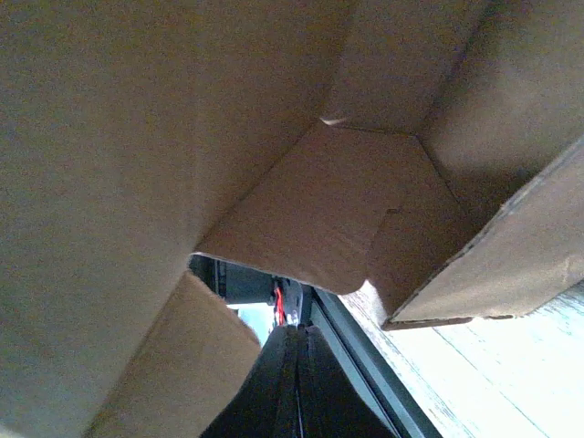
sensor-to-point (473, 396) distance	13.6 centimeters
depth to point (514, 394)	11.8 centimeters
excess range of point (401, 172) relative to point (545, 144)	4.3 centimeters
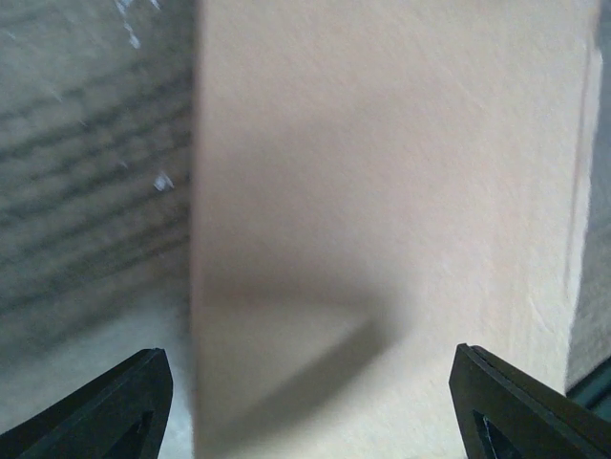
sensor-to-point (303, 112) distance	14.4 centimeters
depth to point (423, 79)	16.4 centimeters
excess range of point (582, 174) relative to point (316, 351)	5.9 centimeters
